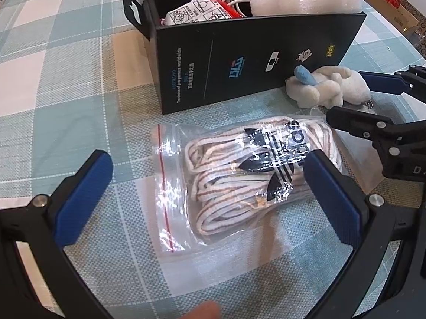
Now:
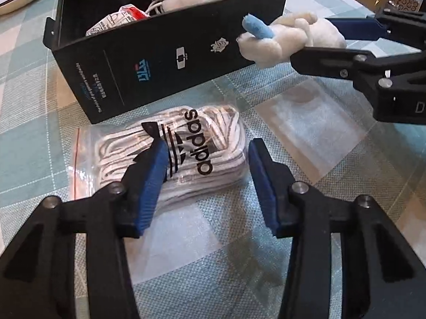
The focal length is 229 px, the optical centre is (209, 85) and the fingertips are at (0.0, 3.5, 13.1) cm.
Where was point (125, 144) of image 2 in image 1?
[226, 151]
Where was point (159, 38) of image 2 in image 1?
[260, 39]
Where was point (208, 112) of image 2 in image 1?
[308, 125]
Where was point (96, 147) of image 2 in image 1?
[186, 149]
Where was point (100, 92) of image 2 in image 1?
[188, 82]
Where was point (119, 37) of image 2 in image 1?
[228, 30]
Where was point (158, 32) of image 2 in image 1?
[261, 33]
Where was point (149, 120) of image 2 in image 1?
[253, 126]
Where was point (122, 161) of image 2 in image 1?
[224, 169]
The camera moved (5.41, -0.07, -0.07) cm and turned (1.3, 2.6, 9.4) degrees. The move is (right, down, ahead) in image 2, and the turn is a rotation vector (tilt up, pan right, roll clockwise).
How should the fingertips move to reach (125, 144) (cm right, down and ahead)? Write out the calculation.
In image 1: (226, 151)
Lens distortion: too large to triangulate
Depth by eye ≈ 13.1 cm
Right of the camera ≈ -5.2 cm
Down from the camera ≈ 3.7 cm
Offset = (right, down, depth) − fingertips = (-5.2, 3.7, 13.1) − (0.0, 3.5, 13.1) = (-5.2, 0.2, 0.0) cm
Between the fingers? no
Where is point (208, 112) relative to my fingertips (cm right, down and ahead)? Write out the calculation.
In image 1: (308, 125)
Lens distortion: too large to triangulate
Depth by eye ≈ 14.2 cm
Right of the camera = (x − centre x) × depth / focal length = (208 − 209) × 14.2 / 229 = -0.1 cm
Down from the camera = (y − centre y) × depth / focal length = (112 − 85) × 14.2 / 229 = 1.7 cm
Offset = (right, down, depth) − fingertips = (-0.1, 1.7, 14.2) − (0.0, 3.5, 13.1) = (-0.1, -1.8, 1.1) cm
Between the fingers? no
